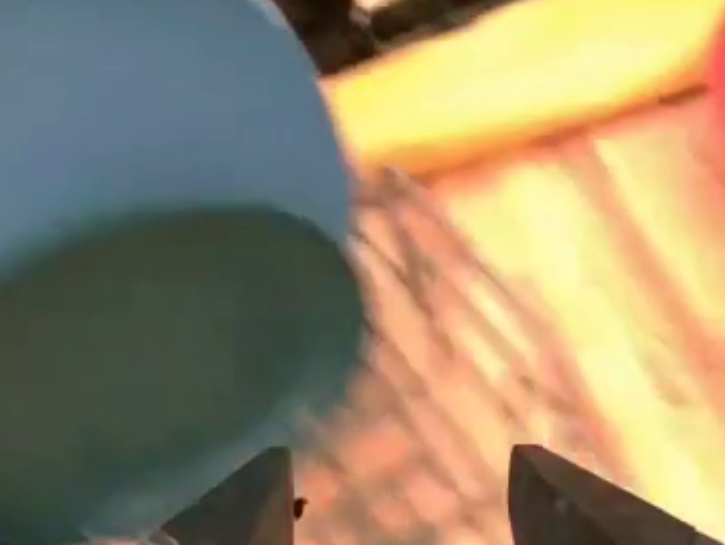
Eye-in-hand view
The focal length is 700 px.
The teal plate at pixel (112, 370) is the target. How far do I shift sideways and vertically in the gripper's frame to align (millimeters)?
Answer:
103 millimetres left and 42 millimetres down
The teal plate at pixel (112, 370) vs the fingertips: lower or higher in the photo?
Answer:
higher
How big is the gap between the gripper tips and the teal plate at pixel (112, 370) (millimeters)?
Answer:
198 millimetres
